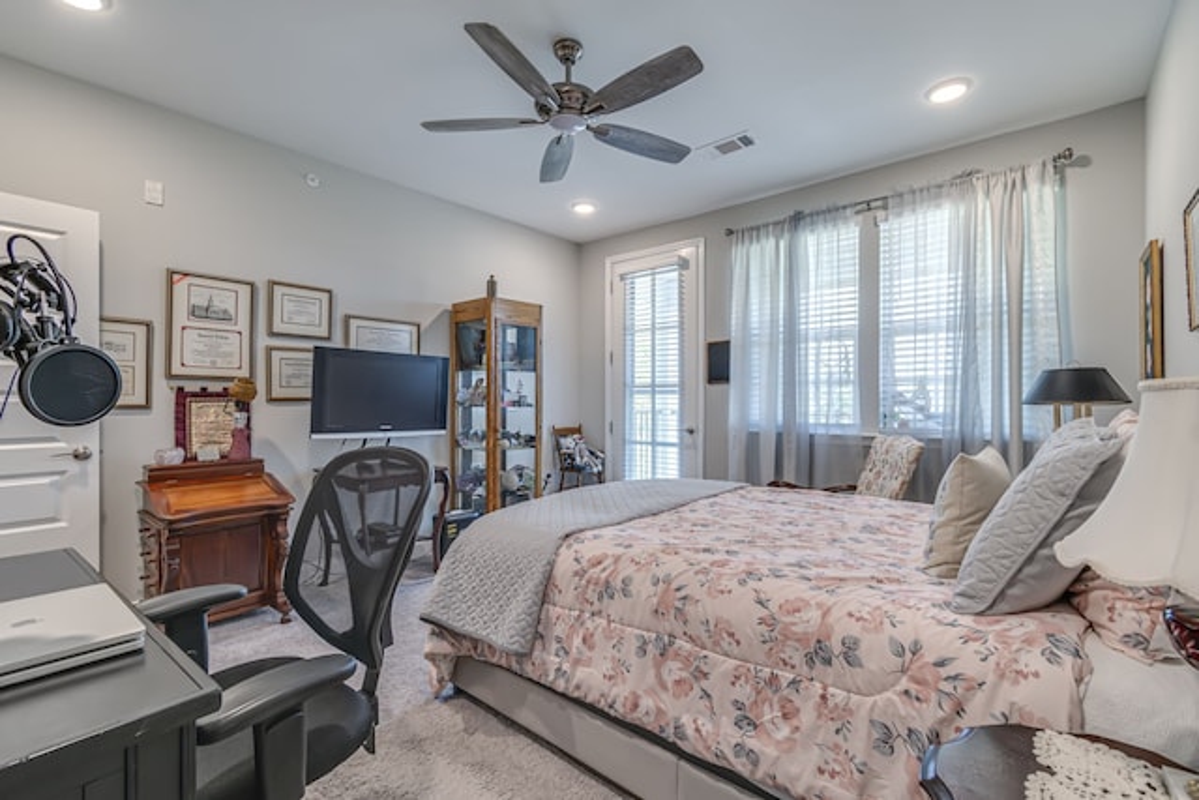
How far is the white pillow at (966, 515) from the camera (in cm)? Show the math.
Edge pixels: (995, 448), (924, 570)
True span ≈ 39.9 cm
Apparent span = √((995 - 924)² + (570 - 448)²) = 141 px
Focal length ≈ 560 px
Depth = focal length × true span / apparent span = 560 × 39.9 / 141 = 158.5 cm
